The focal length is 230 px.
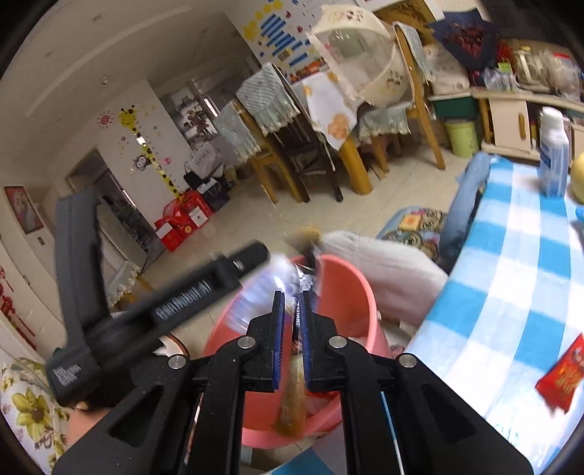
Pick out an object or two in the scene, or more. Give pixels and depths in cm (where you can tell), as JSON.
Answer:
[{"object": "pink bucket", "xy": [350, 277], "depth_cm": 22.8}, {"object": "red snack packet", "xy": [560, 380]}, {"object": "blue-checked counter", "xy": [511, 292]}, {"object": "thin brown wrapper", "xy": [294, 406]}, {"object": "white-and-blue bottle", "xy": [555, 153]}]

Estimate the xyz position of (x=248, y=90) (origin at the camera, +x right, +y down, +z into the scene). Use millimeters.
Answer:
(-265, -875, 1067)

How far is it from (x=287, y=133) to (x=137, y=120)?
2.56 m

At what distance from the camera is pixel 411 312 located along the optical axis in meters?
0.27

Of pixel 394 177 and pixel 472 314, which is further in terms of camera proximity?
pixel 394 177

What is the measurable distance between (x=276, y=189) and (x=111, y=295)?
1.80 m

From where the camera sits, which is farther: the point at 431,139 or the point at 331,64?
the point at 431,139

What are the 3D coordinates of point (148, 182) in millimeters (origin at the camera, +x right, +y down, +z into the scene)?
(-1990, -810, 2543)

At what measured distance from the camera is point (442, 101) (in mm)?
932

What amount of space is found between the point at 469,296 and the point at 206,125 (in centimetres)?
437.7

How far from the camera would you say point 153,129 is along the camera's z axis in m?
2.42

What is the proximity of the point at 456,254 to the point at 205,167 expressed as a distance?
3.08 m

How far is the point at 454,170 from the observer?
103.9cm

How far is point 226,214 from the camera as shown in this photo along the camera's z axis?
2509 mm

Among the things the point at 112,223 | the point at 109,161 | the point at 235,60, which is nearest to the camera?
the point at 109,161

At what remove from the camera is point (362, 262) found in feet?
1.00

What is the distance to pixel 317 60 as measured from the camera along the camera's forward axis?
3.849 ft

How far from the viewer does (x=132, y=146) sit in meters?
2.29
